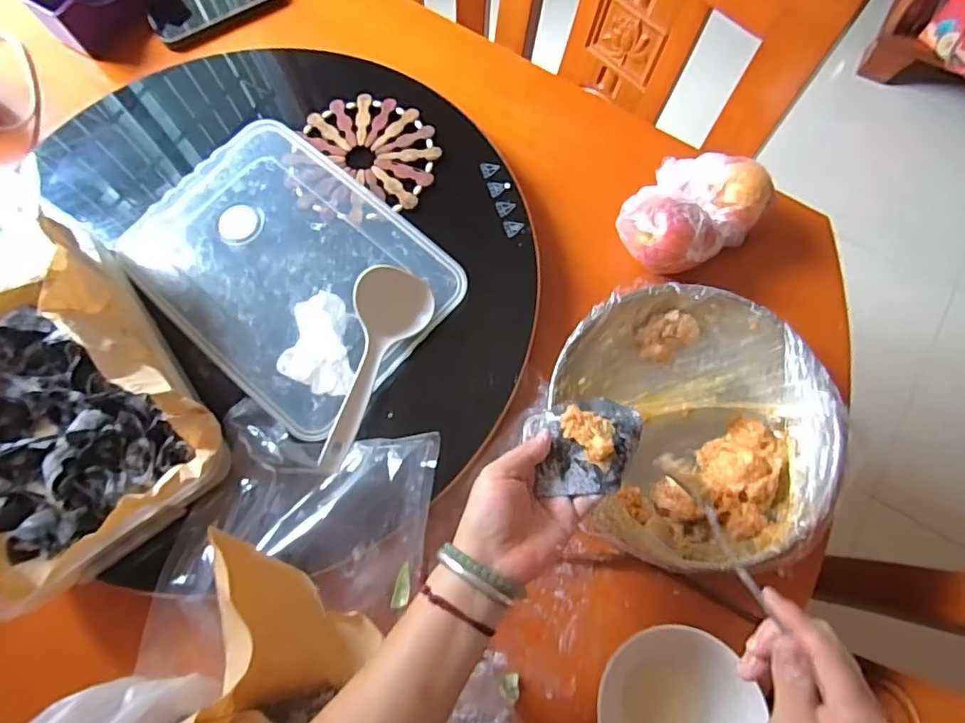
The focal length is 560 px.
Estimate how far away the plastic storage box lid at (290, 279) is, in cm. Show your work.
Endpoints: (196, 165), (398, 367)
Real size ≈ 30.3 cm
Size in the image = sqrt((398 - 196)^2 + (367 - 165)^2) = 286 px
Depth = focal length * real size / size in the image = 560 * 30.3 / 286 = 59.3 cm
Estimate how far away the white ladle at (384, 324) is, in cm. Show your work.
Endpoints: (379, 265), (337, 471)
Real size ≈ 19.9 cm
Size in the image = sqrt((379 - 337)^2 + (471 - 265)^2) = 210 px
Depth = focal length * real size / size in the image = 560 * 19.9 / 210 = 53.1 cm
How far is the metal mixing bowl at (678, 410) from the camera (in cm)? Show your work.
Endpoints: (546, 404), (846, 404)
Real size ≈ 29.2 cm
Size in the image = 846 - 546 = 300 px
Depth = focal length * real size / size in the image = 560 * 29.2 / 300 = 54.5 cm
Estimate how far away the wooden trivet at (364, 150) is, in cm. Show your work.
Endpoints: (308, 114), (419, 200)
Real size ≈ 16.2 cm
Size in the image = sqrt((419 - 308)^2 + (200 - 114)^2) = 140 px
Depth = focal length * real size / size in the image = 560 * 16.2 / 140 = 64.8 cm
